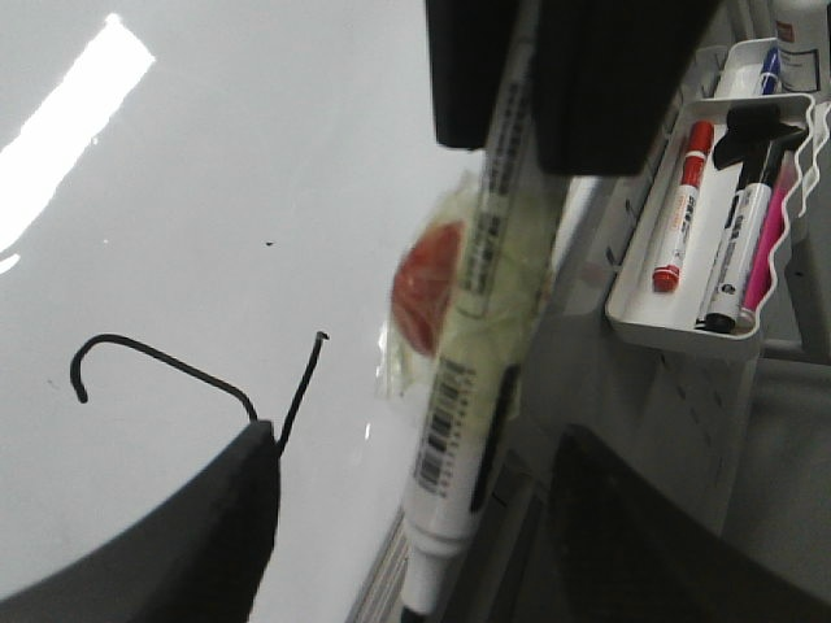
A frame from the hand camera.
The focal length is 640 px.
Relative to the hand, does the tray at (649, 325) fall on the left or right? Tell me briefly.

Confirmed: right.

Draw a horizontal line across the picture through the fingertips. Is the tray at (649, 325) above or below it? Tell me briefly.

In the picture, the tray at (649, 325) is above the fingertips.

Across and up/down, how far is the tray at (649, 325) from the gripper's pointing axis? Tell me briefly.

Shift 6 inches to the right and 3 inches down.

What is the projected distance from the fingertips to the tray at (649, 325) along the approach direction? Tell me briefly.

Around 10 inches to go.

